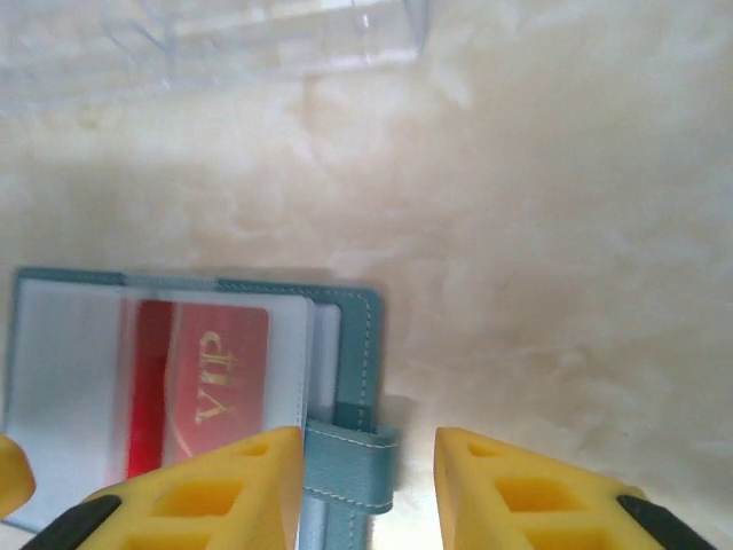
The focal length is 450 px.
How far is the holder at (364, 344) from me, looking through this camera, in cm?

The camera sees the holder at (364, 344) at a depth of 13.5 cm.

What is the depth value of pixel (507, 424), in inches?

Along the camera's viewing axis, pixel (507, 424) is 5.0 in out.

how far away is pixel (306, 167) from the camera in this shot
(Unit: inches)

The depth of pixel (306, 167) is 6.0 in.

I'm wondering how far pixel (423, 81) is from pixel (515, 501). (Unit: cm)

The actual distance between pixel (515, 501) and pixel (423, 81) is close to 12.0 cm.

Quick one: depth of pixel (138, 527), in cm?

Looking through the camera, pixel (138, 527) is about 5.7 cm away.

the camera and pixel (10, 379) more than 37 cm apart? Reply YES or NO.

NO

